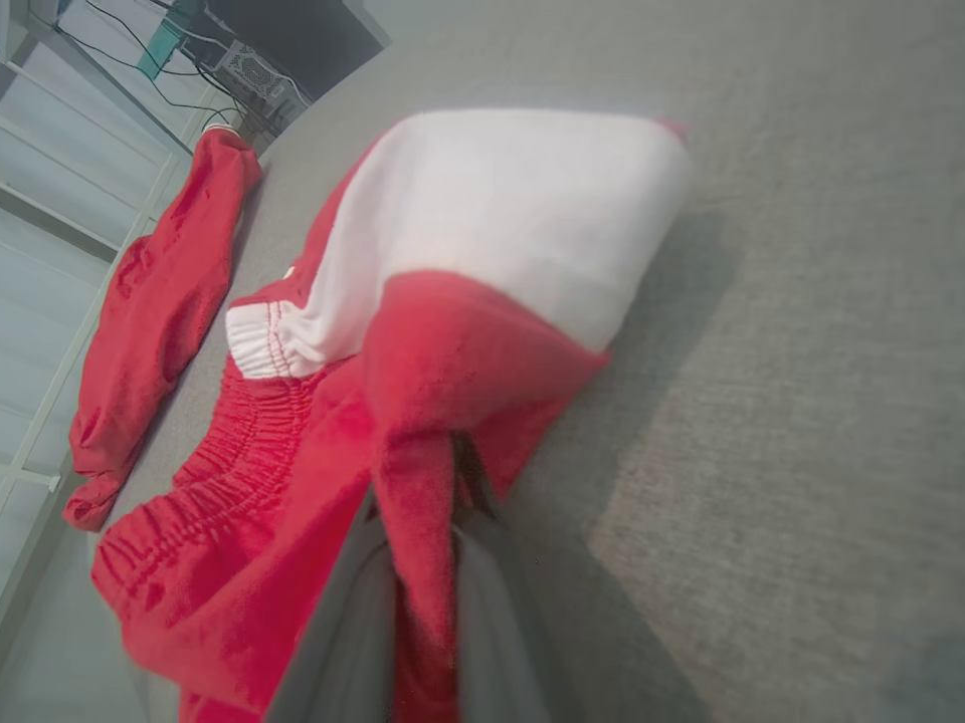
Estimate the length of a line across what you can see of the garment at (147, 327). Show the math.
Real span ≈ 28.2 cm
Opposite edges: (77, 472), (240, 138)
Apparent span = √((240 − 77)² + (472 − 138)²) = 372 px
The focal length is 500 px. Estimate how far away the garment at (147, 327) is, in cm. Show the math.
Distance from the camera = focal length × real span / apparent span = 500 × 28.2 / 372 = 37.9 cm
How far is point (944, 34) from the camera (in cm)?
9.8
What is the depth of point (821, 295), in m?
0.09
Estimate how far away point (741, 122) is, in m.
0.12
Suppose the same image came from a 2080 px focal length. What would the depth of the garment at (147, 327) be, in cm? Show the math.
Distance from the camera = focal length × real span / apparent span = 2080 × 28.2 / 372 = 157.7 cm
